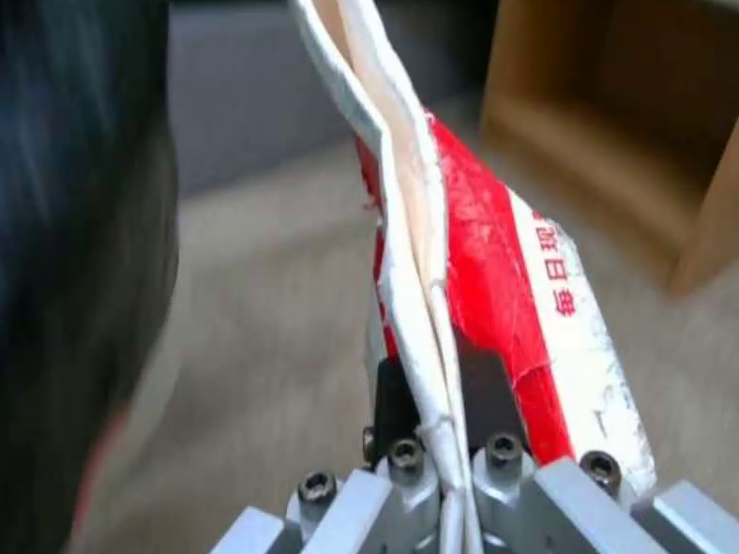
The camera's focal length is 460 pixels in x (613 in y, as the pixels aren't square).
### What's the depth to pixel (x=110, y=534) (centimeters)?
Roughly 35.2 cm.

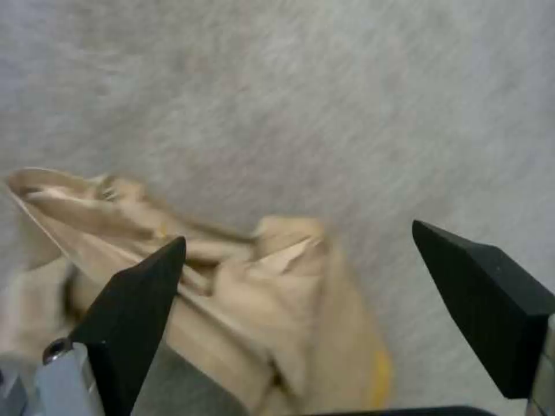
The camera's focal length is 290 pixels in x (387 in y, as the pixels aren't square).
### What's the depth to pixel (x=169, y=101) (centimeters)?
Roughly 18.1 cm.

